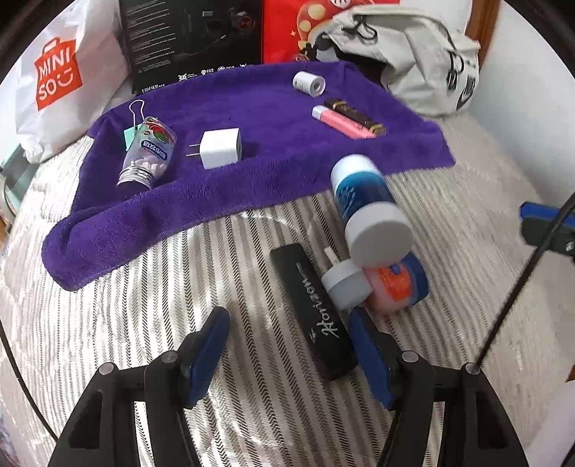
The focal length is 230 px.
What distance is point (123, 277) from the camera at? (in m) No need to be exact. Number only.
0.13

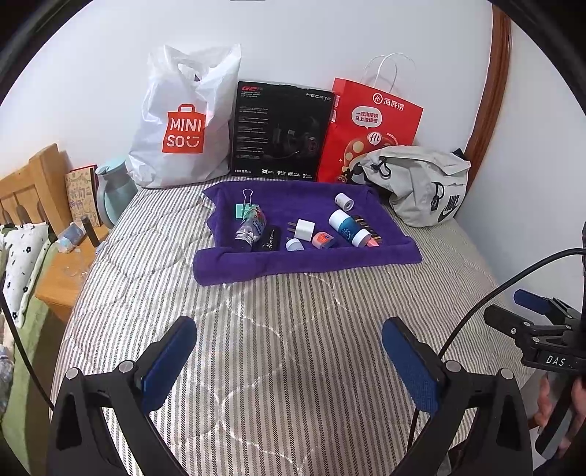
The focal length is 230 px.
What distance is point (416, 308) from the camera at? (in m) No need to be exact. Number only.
0.31

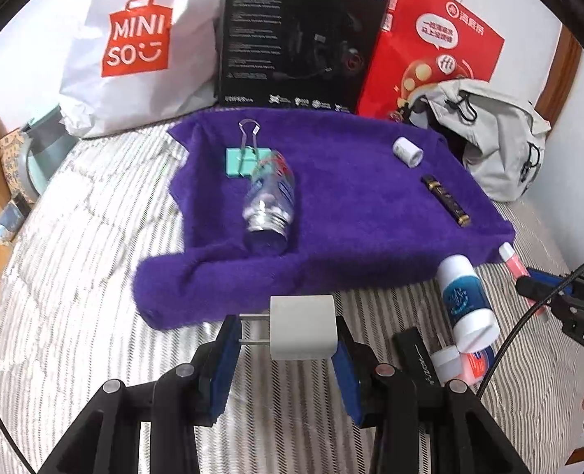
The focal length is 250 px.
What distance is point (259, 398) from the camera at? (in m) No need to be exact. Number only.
0.12

